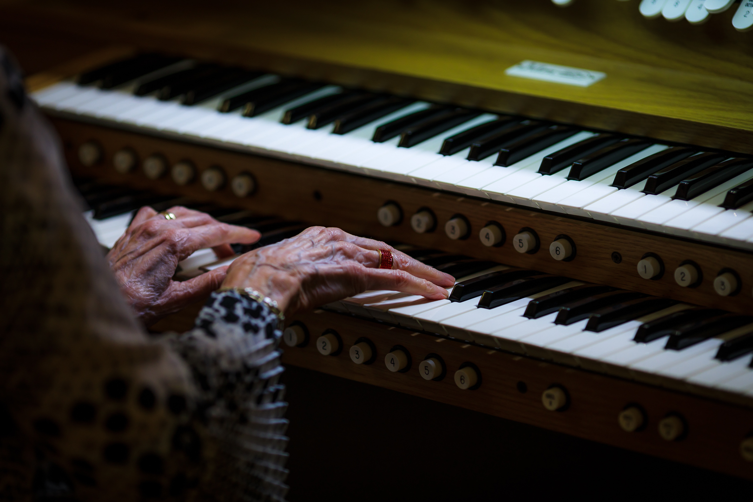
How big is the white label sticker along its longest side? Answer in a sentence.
The overall length of the white label sticker works out to 9.5 cm.

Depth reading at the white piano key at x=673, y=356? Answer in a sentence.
Relative to the camera, the white piano key at x=673, y=356 sits at a depth of 88.3 cm.

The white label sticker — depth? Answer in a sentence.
In this image, the depth of the white label sticker is roughly 113.6 cm.

